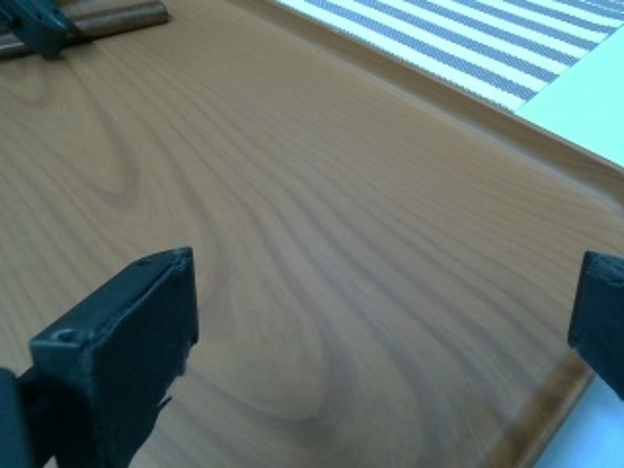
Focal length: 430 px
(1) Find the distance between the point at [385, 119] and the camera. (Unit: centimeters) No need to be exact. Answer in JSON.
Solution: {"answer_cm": 20}
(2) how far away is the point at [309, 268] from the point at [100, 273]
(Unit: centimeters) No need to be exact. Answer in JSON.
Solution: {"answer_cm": 8}
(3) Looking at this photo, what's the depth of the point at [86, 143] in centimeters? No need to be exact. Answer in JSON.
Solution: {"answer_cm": 21}
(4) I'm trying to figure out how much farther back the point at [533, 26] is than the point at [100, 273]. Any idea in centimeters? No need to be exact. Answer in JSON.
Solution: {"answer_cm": 9}
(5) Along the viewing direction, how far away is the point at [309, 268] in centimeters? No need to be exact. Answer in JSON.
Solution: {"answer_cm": 15}
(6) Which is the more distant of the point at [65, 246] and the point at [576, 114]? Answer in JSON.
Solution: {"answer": "point at [576, 114]"}
